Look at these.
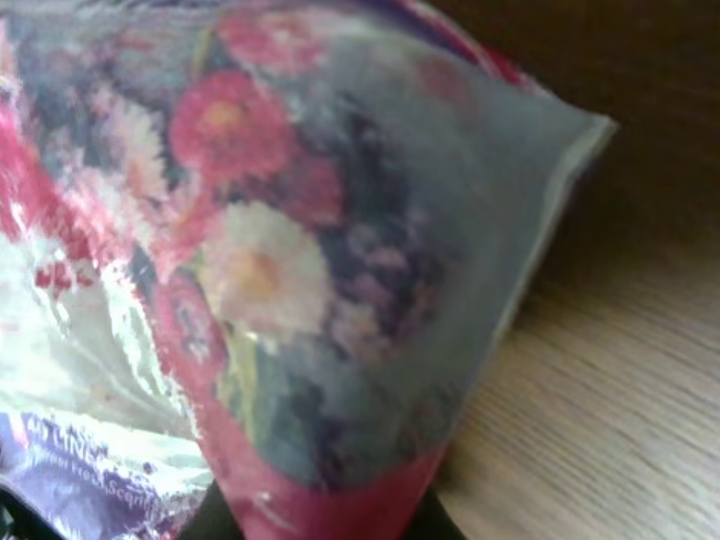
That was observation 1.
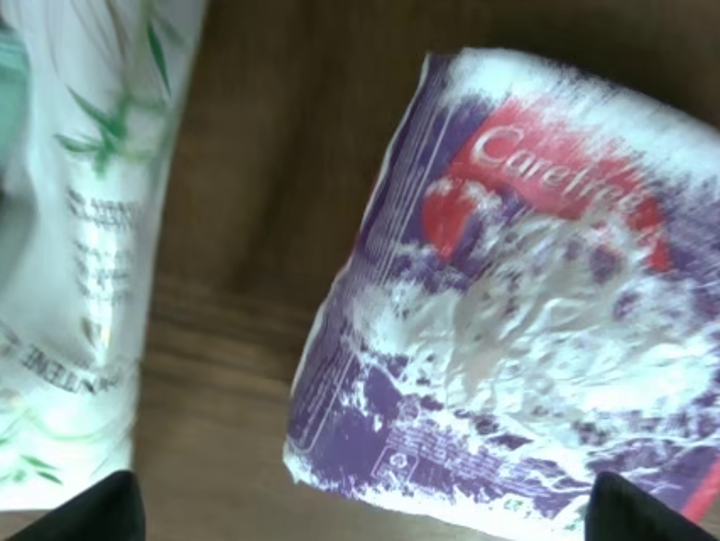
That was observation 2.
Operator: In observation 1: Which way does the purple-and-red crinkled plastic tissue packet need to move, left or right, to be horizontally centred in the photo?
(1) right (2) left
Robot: 1
